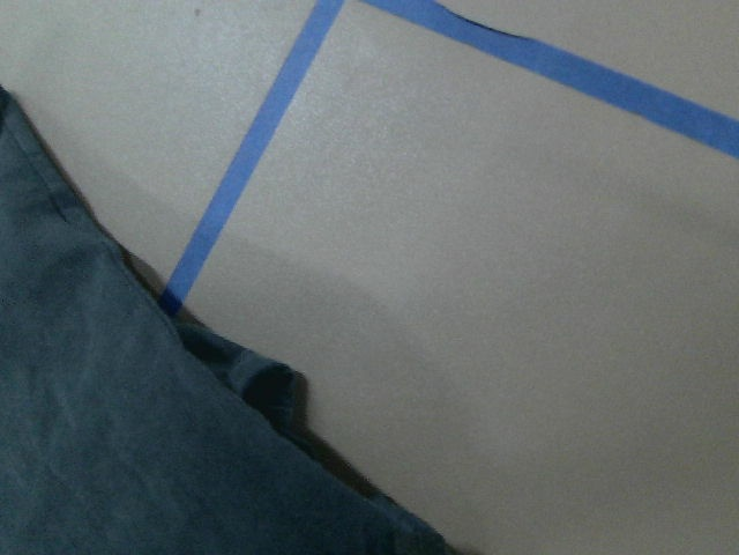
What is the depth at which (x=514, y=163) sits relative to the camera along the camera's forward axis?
0.171 meters

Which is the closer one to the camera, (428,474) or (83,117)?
(428,474)

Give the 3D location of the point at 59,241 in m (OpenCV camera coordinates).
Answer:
(-0.115, -0.013, 0.198)

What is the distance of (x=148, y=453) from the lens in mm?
172

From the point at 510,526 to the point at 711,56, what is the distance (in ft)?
0.498

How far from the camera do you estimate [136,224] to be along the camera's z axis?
21.4 centimetres

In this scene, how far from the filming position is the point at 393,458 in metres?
0.172

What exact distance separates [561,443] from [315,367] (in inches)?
3.22

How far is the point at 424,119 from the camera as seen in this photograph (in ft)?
0.596

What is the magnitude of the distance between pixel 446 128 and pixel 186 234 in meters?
0.105

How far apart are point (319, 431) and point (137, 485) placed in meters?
0.061

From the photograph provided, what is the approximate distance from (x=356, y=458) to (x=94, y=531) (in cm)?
9.0

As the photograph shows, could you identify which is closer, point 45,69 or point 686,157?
point 686,157

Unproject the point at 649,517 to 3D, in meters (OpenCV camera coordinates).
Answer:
(0.079, 0.068, 0.150)

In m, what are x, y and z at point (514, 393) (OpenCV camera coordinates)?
(0.044, 0.036, 0.164)

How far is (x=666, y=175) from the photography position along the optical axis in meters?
0.157

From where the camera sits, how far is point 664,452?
0.495 feet

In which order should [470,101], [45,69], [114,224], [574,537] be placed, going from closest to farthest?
1. [574,537]
2. [470,101]
3. [114,224]
4. [45,69]

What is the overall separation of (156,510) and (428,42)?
179 millimetres

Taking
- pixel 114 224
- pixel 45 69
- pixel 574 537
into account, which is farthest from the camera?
pixel 45 69

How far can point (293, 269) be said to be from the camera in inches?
7.51

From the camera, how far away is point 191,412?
0.559 ft
